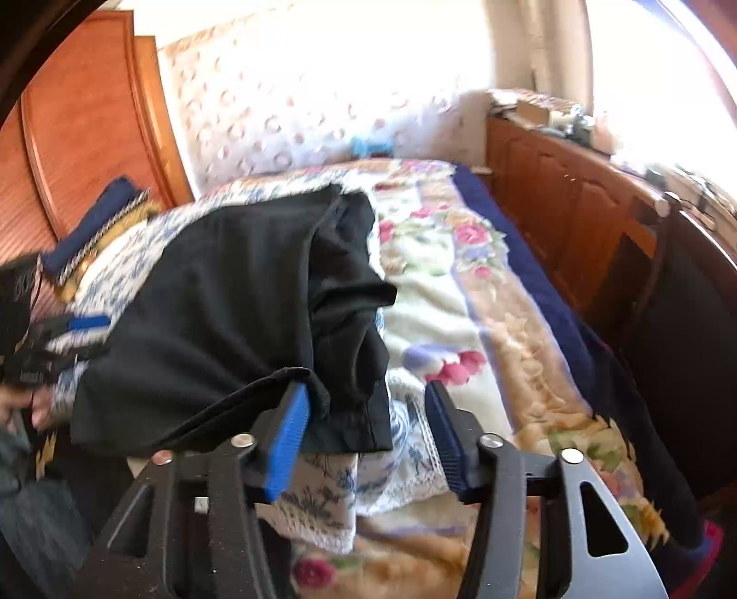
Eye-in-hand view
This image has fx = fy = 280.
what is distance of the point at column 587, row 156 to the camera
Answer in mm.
~794 millimeters

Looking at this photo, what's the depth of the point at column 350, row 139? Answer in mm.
~1777 millimeters

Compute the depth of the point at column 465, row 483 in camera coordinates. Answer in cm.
~6.2 centimeters

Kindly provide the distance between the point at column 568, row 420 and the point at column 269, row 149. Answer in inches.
~89.7 inches

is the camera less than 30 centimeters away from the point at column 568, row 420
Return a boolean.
false

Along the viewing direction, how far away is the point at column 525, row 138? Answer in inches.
~47.2 inches

